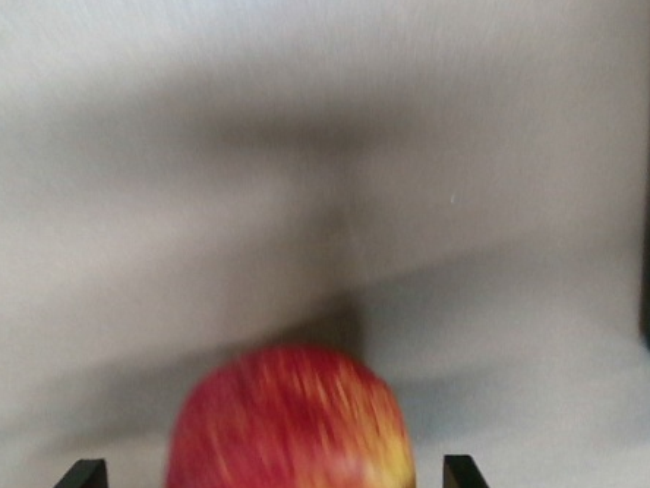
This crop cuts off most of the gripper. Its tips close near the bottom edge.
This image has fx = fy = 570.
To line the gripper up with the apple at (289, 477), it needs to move 0.5cm to the right.
